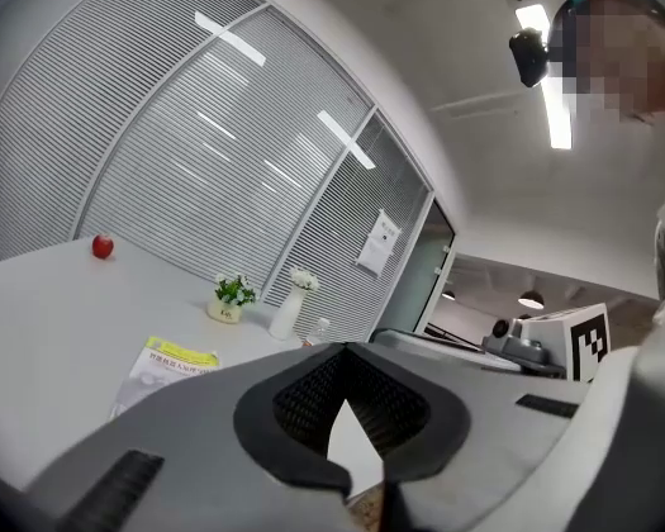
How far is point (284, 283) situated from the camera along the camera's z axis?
1.211m

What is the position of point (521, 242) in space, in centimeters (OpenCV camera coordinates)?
(243.0, -24.4, 180.6)

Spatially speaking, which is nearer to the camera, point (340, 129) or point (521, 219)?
point (340, 129)

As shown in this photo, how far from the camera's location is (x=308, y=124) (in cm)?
101.9

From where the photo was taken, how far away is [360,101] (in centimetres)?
115.0

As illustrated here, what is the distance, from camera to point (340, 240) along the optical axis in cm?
136.1

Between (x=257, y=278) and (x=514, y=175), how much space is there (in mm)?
3392

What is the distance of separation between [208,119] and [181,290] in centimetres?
85.6

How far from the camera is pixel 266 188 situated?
1009mm

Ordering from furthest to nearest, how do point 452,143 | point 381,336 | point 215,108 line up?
point 452,143, point 215,108, point 381,336

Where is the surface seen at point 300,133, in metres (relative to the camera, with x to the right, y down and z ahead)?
(-0.207, -0.815, 1.013)

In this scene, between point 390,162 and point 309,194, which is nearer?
point 309,194

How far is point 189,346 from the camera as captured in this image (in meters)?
0.429

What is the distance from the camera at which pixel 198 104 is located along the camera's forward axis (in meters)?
0.675

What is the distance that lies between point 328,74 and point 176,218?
53.34 inches

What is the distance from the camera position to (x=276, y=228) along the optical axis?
43.53 inches

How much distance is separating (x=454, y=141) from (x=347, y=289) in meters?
2.310

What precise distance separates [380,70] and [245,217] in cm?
169.0

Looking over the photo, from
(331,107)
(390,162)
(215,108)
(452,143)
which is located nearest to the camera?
(215,108)

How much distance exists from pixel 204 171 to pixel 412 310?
2455 mm

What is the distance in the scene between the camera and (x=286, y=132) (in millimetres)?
968

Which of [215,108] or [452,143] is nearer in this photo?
[215,108]

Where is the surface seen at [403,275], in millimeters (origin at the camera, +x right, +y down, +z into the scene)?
(772, 112, 2002)
